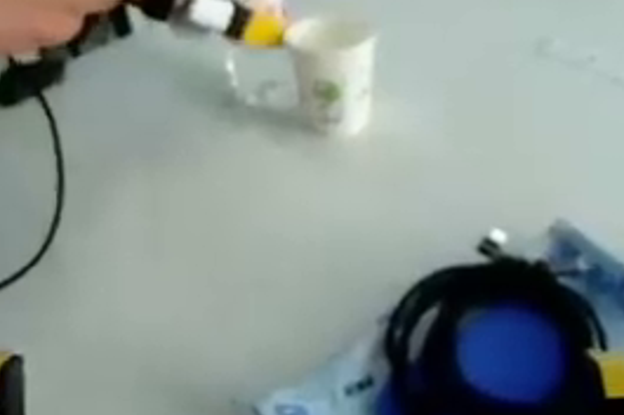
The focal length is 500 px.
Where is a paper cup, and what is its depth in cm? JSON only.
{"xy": [333, 53], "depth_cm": 36.1}
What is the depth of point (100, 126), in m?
0.467
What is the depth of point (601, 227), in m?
0.285
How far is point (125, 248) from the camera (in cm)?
32.4
